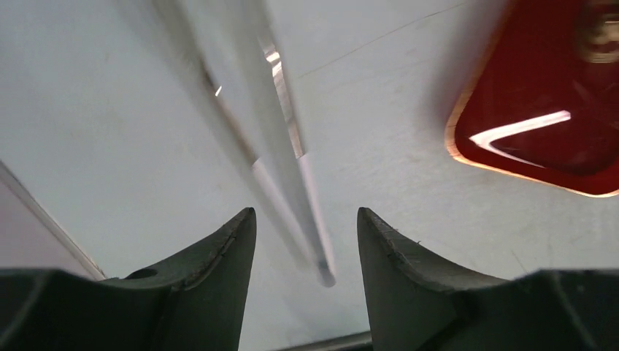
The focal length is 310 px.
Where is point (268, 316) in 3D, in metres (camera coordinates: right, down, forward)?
(-0.051, 0.165, 0.368)

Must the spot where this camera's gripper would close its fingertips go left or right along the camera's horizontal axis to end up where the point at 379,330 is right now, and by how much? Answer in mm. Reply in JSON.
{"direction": "right", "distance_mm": 25}

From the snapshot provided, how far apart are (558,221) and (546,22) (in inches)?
7.29

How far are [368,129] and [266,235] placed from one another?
0.14m

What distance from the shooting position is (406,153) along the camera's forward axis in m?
0.26

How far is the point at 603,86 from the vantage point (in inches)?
9.09

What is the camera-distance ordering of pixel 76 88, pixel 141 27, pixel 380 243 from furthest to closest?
1. pixel 76 88
2. pixel 141 27
3. pixel 380 243

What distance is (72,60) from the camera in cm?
23.0

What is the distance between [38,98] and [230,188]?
164 mm

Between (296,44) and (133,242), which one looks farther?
(133,242)

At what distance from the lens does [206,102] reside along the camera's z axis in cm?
24.4

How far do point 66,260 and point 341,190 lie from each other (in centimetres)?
30.1

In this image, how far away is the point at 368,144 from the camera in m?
0.26

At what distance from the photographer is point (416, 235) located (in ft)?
1.00

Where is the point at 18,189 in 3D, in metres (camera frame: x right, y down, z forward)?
(-0.271, 0.012, 0.287)

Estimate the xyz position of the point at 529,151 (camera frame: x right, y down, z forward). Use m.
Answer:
(0.179, -0.020, 0.256)

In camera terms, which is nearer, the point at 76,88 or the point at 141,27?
the point at 141,27

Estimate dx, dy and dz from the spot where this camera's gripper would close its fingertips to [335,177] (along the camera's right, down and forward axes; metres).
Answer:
(0.023, -0.017, 0.125)

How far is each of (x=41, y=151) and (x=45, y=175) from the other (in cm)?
2.5

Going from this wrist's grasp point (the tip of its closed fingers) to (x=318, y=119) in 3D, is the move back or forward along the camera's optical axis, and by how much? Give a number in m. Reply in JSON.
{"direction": "forward", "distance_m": 0.100}

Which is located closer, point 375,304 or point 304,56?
point 375,304

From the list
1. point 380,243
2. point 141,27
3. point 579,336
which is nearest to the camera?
point 579,336

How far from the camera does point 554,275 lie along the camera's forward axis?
0.114 ft

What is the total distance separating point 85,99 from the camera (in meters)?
0.24

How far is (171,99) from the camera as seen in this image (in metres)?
0.24

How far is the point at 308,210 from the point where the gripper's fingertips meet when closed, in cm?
14.4

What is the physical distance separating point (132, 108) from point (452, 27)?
247 millimetres
